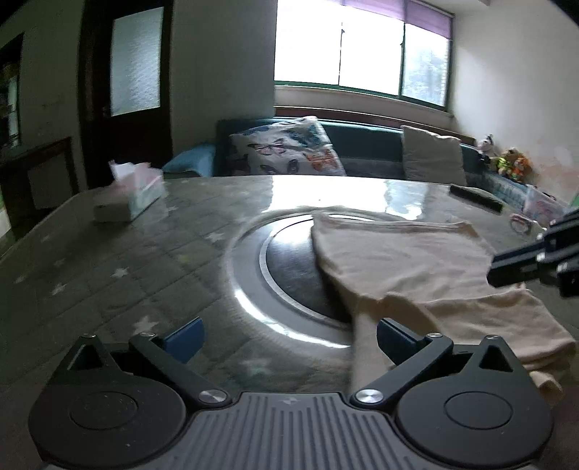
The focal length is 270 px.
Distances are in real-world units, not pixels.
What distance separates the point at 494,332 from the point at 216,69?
6.667ft

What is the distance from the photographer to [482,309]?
21.7cm

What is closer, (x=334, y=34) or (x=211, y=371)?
(x=211, y=371)

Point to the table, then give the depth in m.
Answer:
(119,275), 0.260 m

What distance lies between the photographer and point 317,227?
0.365 m

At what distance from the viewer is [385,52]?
208.6 centimetres

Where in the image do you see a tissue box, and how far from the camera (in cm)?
(132,197), 35.6 cm

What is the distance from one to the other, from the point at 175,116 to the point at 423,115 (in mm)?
2412

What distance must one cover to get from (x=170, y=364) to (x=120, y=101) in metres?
2.581

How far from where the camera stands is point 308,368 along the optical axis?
0.184 metres

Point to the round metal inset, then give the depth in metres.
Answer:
[290, 275], 0.287 metres

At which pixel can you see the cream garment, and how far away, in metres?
(405, 264), 0.307 metres

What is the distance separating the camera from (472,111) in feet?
6.643

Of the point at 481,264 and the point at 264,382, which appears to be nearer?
the point at 264,382

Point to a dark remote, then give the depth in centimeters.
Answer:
[476, 197], 57.6 centimeters

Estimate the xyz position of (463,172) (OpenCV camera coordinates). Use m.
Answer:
(1.381, -0.657, 1.786)

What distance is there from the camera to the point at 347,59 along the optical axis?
6.986 feet

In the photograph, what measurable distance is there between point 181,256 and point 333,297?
180 mm

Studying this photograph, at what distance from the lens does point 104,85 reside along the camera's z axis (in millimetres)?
1517

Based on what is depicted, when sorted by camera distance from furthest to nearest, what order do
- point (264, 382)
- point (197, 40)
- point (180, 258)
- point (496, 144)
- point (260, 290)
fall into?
point (496, 144)
point (197, 40)
point (180, 258)
point (260, 290)
point (264, 382)

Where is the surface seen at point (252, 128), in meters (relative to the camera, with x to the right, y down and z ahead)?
(-0.245, -0.784, 1.539)

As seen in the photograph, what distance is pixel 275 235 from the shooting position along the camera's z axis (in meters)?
0.360
